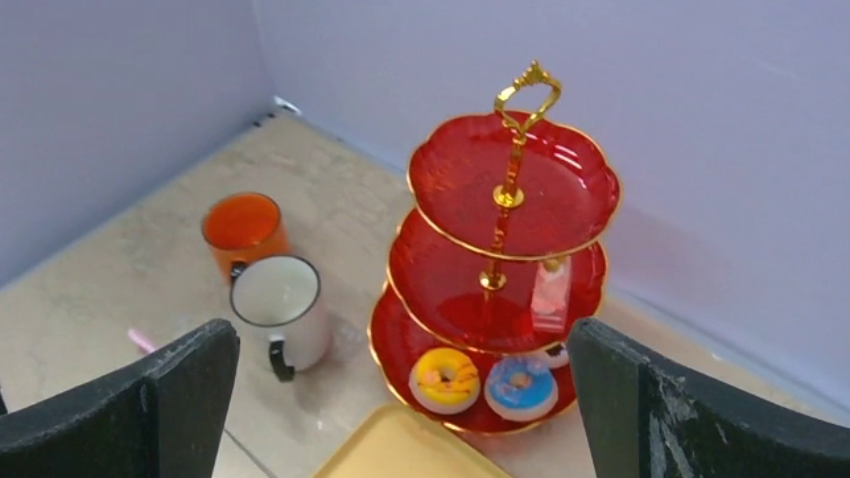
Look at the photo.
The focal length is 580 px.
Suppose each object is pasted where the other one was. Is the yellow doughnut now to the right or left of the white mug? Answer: left
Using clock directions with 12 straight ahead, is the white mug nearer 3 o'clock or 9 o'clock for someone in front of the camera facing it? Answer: 3 o'clock
